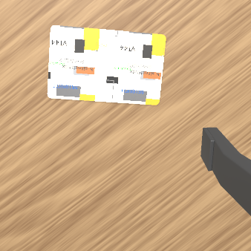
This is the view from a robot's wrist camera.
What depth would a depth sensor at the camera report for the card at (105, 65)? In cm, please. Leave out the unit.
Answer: 27.3
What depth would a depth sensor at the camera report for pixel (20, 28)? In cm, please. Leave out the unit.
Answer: 26.1
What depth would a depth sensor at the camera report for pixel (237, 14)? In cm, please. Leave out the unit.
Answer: 27.7
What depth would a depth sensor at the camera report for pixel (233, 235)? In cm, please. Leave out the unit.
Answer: 32.0
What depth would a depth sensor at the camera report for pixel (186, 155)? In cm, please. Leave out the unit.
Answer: 29.8
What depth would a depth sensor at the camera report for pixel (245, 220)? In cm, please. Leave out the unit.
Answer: 31.8
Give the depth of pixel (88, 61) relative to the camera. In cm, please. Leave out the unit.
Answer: 27.1
